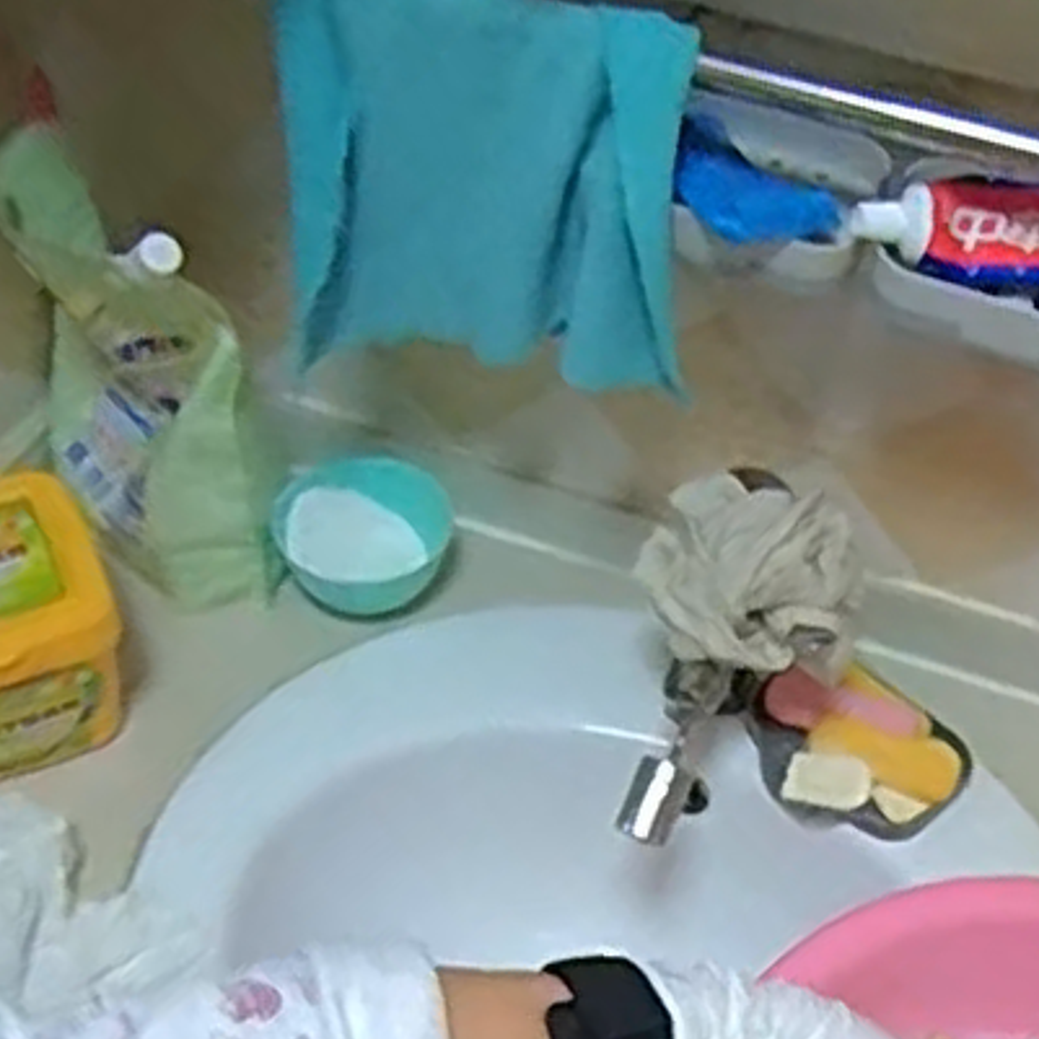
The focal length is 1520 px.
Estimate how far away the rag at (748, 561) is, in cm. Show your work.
Edge pixels: (635, 573), (859, 573)
Actual size ≈ 10.9 cm
Size in pixels = 859 − 635 = 224 px
Distance from the camera = focal length × actual size ÷ size in pixels = 1520 × 10.9 ÷ 224 = 74.0 cm
